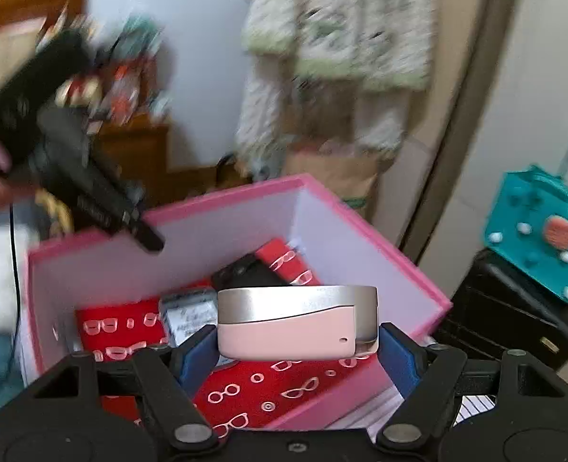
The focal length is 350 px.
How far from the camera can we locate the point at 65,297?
279 millimetres

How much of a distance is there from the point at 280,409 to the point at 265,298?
173 millimetres

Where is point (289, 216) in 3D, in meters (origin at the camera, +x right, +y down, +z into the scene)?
(0.006, -0.017, 0.405)

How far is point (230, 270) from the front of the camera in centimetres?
37.3

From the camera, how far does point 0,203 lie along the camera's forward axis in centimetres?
20.2

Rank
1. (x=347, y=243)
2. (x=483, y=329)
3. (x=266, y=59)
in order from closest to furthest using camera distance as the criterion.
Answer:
(x=347, y=243) < (x=483, y=329) < (x=266, y=59)

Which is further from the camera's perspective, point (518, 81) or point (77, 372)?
point (518, 81)

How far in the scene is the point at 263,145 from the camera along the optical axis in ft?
3.568

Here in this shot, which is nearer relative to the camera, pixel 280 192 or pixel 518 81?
pixel 280 192

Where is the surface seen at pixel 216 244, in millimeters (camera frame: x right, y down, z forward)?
(-70, 14, 365)

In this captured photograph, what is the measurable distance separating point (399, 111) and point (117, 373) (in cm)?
124.8

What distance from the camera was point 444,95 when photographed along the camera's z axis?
103.2 centimetres

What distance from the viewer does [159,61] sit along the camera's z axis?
1293 mm

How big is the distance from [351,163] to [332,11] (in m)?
0.523

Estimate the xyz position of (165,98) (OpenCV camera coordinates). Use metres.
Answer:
(-0.448, -0.502, 1.216)

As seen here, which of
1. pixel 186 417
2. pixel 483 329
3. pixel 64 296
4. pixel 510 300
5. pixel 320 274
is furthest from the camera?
pixel 483 329

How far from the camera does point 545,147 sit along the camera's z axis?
71.3 centimetres

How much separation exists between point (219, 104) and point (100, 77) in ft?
1.975

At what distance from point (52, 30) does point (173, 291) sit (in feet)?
3.810

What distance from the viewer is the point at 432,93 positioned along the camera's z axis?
3.506 ft

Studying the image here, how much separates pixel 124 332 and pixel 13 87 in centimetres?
23.4

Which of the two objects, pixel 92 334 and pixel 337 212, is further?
pixel 337 212

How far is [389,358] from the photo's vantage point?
0.367 feet
